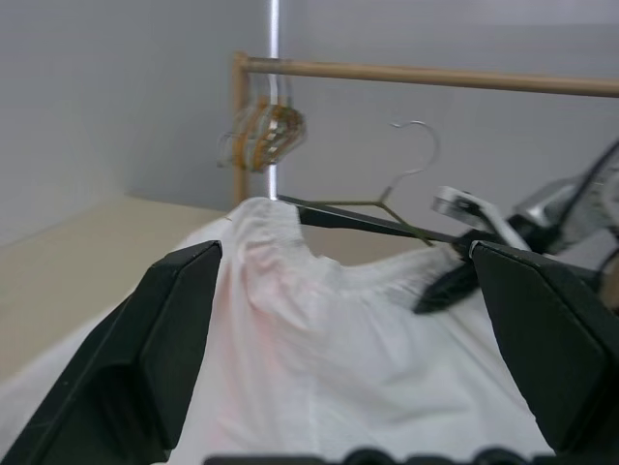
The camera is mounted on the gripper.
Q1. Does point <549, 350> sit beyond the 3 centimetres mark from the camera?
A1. Yes.

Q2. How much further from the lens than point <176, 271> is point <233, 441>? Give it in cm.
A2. 24 centimetres.

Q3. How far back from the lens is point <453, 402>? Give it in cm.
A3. 34 centimetres.

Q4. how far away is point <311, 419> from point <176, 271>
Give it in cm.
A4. 30 centimetres.

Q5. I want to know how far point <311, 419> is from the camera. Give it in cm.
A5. 33 centimetres.

